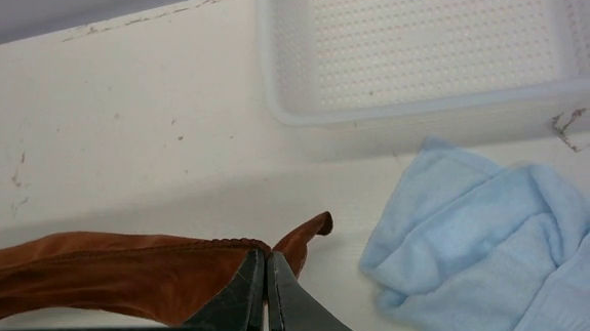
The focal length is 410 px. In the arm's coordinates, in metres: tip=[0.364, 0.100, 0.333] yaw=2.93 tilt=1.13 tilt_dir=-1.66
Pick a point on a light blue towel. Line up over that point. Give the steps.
Light blue towel: pixel (477, 251)
Spot straight below the gripper: (342, 293)
Offset right in the image ≈ 0.140 m
Offset up in the image ≈ 0.039 m
Image right, in the arm's axes = (cos(yaw), sin(yaw)) = (cos(2.93), sin(2.93)) = (-0.978, 0.210)
Image up, in the arm's axes = (-sin(yaw), cos(yaw)) = (-0.210, -0.978)
Move = offset right * image right + offset up * image up = 0.140 * (-0.978, 0.210) + 0.039 * (-0.210, -0.978) = (-0.145, -0.009) m
Goal = tip + move = (0.364, 0.100) + (-0.145, -0.009) = (0.219, 0.091) m
Length of the move = sqrt((-0.145)^2 + (-0.009)^2) = 0.145 m
Lined up before the move (within 0.02 m)? 0.145 >= 0.02, so no
